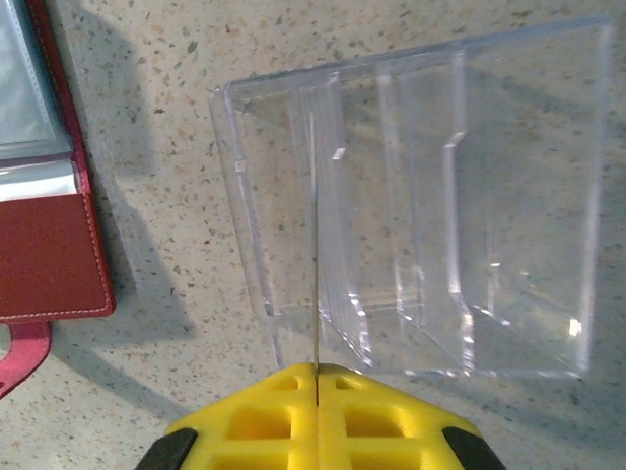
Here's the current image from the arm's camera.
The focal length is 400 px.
- How far from the camera would you say the point at x=61, y=159 is?
- Around 0.168 m
- Check whether the distance from the camera to the tray at x=534, y=192 is below 0.28 m. Reply YES or NO.
- YES
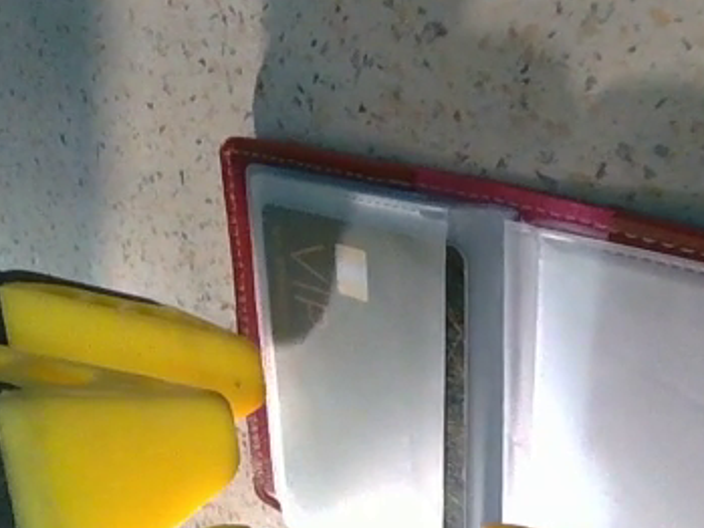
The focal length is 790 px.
- How far from the camera would you say the grey card at x=352, y=355 is?
- Around 0.163 m
- Check whether the distance from the camera to the point at x=458, y=510 is below 0.07 m. Reply YES or NO.
- NO
